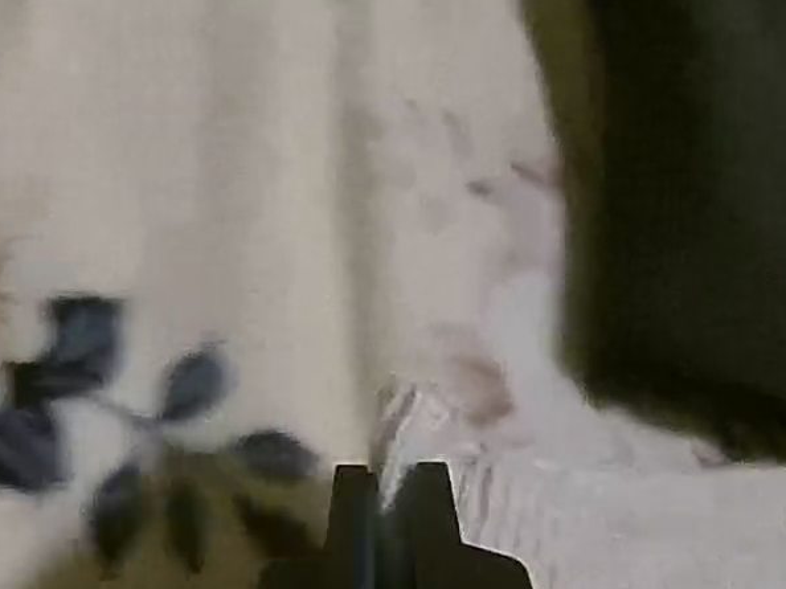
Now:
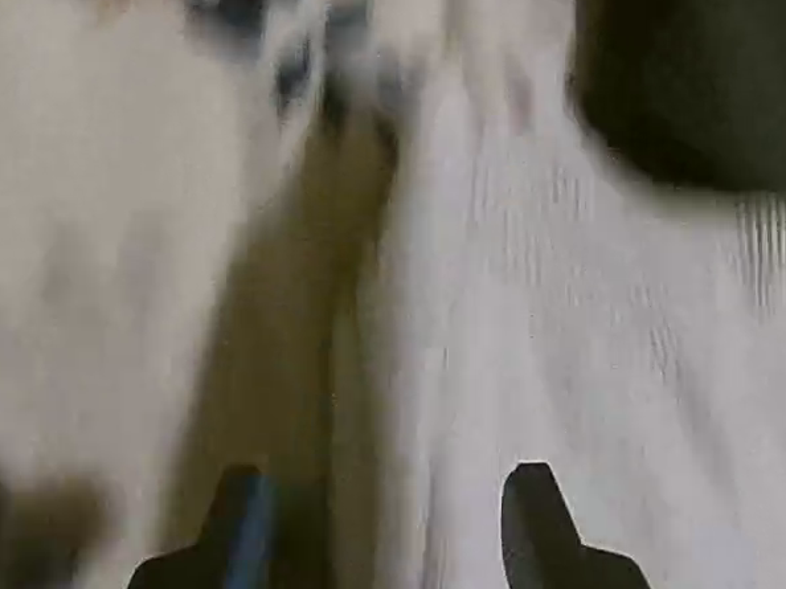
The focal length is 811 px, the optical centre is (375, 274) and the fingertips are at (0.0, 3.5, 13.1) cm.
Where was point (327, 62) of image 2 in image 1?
[167, 447]
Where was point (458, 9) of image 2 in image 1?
[365, 287]
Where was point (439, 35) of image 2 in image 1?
[339, 335]
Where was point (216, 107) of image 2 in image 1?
[7, 574]
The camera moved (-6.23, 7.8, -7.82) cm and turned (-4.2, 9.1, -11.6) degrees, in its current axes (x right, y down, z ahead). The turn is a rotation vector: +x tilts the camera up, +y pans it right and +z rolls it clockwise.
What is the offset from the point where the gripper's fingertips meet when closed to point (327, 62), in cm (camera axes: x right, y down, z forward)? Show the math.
In image 1: (167, 447)
Lens distortion: small
Without the rotation = (167, 447) rotated by (4.2, -9.1, 11.6) degrees = (0, 334)
Disparity in x = 0 - 327 = -327 px
Pixels from centre = 0 - 375 = -375 px
Depth = (focal length · move right - pixels from centre · move ahead) / disparity = (811 · (-6.23) - (-375) · (-7.82)) / (-327) = (-5052.53 - 2932.5) / (-327) = -7985.03 / (-327) = 24.4 cm
Right of the camera = (x - centre x) · depth / focal length = (327 - 375) · 24.4 / 811 = -1.4 cm
Down from the camera = (y - centre y) · depth / focal length = (62 - 274) · 24.4 / 811 = -6.4 cm
From the fingertips = (right, down, depth) - fingertips = (-1.4, -6.4, 24.4) - (0.0, 3.5, 13.1) = (-1.4, -9.9, 11.3) cm
Between the fingers? no
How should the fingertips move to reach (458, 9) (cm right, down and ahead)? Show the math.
In image 1: (365, 287)
Lens distortion: small
Without the rotation = (365, 287) rotated by (4.2, -9.1, 11.6) degrees = (239, 212)
Disparity in x = 239 - 458 = -219 px
Pixels from centre = 239 - 375 = -136 px
Depth = (focal length · move right - pixels from centre · move ahead) / disparity = (811 · (-6.23) - (-136) · (-7.82)) / (-219) = (-5052.53 - 1063.52) / (-219) = -6116.05 / (-219) = 27.9 cm
Right of the camera ≈ 3.0 cm
Down from the camera ≈ -9.5 cm
From the fingertips = (right, down, depth) - fingertips = (3.0, -9.5, 27.9) - (0.0, 3.5, 13.1) = (3.0, -13.0, 14.8) cm
Between the fingers? no
